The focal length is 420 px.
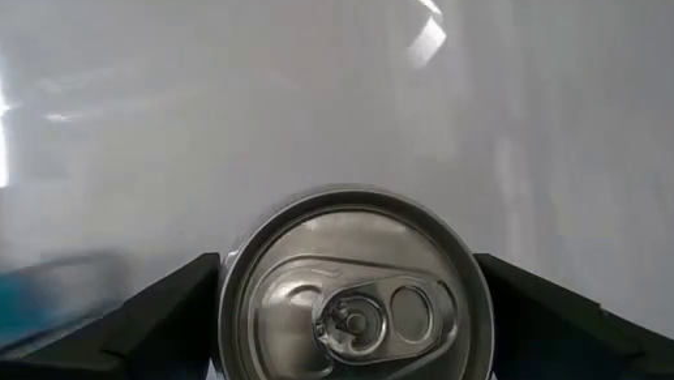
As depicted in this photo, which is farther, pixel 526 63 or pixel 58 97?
pixel 58 97

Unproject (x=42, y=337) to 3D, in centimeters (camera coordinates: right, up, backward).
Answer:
(-20.7, -10.4, -28.1)

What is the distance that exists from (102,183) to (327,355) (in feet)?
1.09

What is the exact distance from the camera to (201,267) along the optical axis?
9.4 cm

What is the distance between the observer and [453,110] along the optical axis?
0.940ft

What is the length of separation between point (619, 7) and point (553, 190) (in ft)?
0.38

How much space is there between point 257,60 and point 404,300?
264 mm

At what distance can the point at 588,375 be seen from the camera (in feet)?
0.22

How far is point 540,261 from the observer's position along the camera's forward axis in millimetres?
281

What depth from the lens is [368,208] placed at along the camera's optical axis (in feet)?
0.31

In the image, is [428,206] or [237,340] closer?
[237,340]

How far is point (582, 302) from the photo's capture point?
7.9 centimetres

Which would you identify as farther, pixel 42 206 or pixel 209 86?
pixel 42 206

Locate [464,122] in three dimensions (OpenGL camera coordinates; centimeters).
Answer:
(8.4, 4.5, -28.5)

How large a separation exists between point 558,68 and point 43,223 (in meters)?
0.43

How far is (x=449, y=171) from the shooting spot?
28.9cm

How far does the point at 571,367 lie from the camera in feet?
0.23
